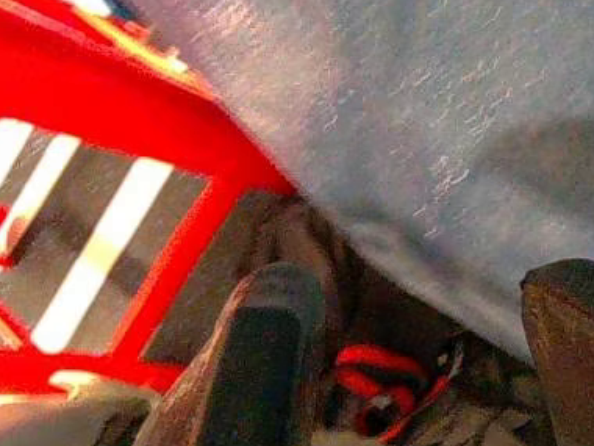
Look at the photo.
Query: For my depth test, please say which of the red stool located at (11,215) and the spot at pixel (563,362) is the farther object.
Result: the red stool located at (11,215)
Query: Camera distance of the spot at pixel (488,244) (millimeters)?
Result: roughly 193 mm
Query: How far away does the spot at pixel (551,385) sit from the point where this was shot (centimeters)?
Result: roughly 9.2 cm
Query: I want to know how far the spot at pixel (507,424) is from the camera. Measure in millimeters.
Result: roughly 621 mm
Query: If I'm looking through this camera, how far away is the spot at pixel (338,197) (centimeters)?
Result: roughly 27.3 cm
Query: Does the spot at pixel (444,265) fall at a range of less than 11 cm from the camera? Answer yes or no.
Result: no
